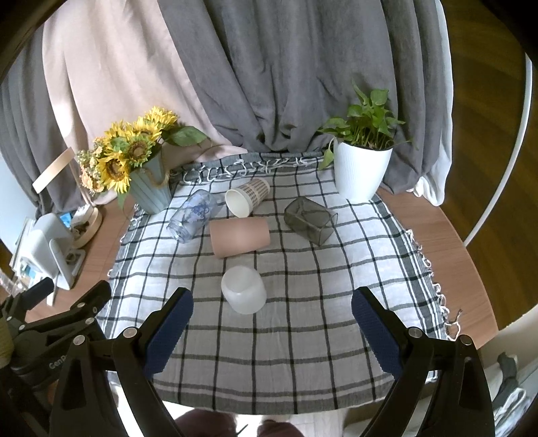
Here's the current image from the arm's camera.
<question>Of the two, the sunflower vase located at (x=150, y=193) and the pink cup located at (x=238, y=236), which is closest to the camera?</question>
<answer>The pink cup.</answer>
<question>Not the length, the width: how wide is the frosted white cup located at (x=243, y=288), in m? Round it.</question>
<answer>Roughly 0.06 m.</answer>
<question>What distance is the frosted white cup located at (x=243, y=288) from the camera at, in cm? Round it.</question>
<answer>Roughly 29 cm.</answer>
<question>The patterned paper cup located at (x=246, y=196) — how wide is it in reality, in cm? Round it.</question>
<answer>Roughly 6 cm.</answer>
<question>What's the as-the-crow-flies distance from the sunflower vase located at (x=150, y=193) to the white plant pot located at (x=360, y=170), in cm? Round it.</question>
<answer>Roughly 52 cm.</answer>
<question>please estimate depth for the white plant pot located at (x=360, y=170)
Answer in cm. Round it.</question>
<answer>Roughly 41 cm.</answer>
